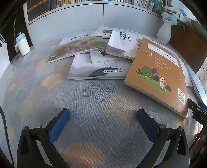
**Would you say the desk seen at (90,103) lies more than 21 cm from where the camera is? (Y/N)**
N

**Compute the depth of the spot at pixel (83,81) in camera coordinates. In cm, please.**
Seen from the camera, the spot at pixel (83,81) lies at a depth of 14.0 cm.

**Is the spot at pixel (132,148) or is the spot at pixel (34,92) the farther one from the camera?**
Between the spot at pixel (132,148) and the spot at pixel (34,92), the object deeper in the scene is the spot at pixel (34,92).

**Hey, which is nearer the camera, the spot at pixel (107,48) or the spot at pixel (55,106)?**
Depth-wise, of the spot at pixel (107,48) and the spot at pixel (55,106), the nearer is the spot at pixel (55,106).

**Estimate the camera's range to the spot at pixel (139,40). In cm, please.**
Measured from the camera, the spot at pixel (139,40) is 20.5 cm away.

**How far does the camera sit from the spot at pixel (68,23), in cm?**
The camera sees the spot at pixel (68,23) at a depth of 30.5 cm.

